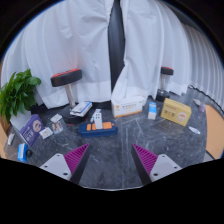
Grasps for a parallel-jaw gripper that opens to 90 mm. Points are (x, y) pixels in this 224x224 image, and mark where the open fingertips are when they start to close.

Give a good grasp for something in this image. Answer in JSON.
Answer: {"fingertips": [[92, 119], [105, 119]]}

